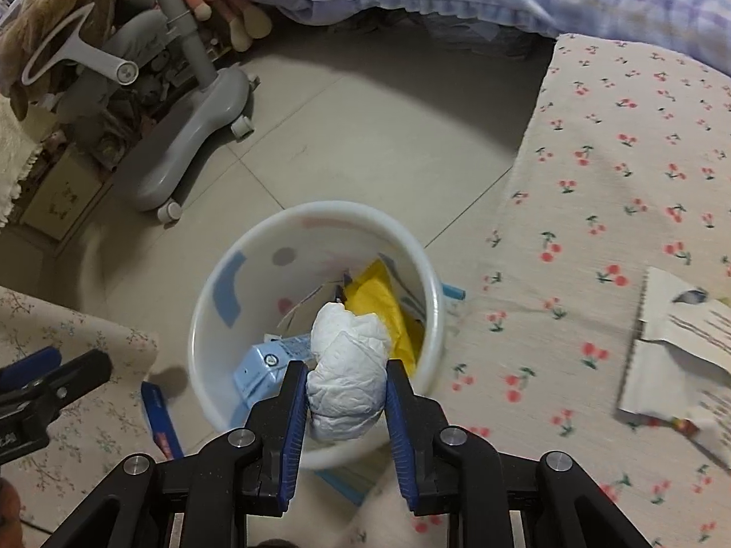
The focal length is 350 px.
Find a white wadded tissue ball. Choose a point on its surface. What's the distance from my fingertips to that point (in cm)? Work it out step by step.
Where the fingertips would meet: at (348, 379), depth ≈ 12.9 cm
White wadded tissue ball: at (347, 384), depth ≈ 11.1 cm
Ahead = object depth - fingertip depth = 11.1 - 12.9 = -1.8 cm
Right of the fingertips ≈ -0.1 cm
Down from the fingertips ≈ -0.4 cm
Distance = √(ahead² + right² + down²) = √((-1.8)² + (-0.1)² + (-0.4)²) = 1.8 cm
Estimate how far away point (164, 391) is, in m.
0.65
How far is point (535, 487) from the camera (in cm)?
6.1
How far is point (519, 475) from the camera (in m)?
0.07
